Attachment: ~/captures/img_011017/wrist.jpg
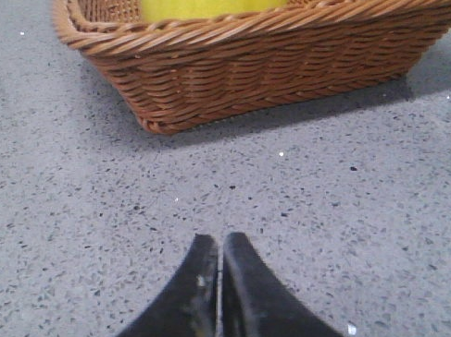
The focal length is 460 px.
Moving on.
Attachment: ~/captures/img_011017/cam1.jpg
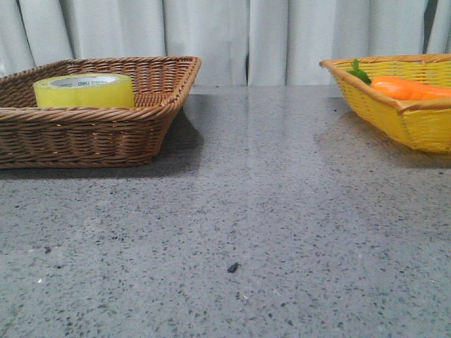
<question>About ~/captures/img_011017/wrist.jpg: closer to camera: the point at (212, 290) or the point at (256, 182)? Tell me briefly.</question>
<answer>It's the point at (212, 290).</answer>
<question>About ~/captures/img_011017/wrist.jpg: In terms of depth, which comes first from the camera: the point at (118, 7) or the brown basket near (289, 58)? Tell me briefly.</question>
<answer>Looks like the brown basket near (289, 58).</answer>
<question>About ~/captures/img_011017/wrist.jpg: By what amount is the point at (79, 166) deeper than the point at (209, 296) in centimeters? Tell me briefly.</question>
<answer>Around 15.1 cm deeper.</answer>
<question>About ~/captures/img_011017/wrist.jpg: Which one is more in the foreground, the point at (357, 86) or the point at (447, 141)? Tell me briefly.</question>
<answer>The closer one is the point at (447, 141).</answer>
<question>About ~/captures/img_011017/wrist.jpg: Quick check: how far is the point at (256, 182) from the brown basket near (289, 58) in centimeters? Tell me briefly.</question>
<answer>Just about 6.5 cm.</answer>
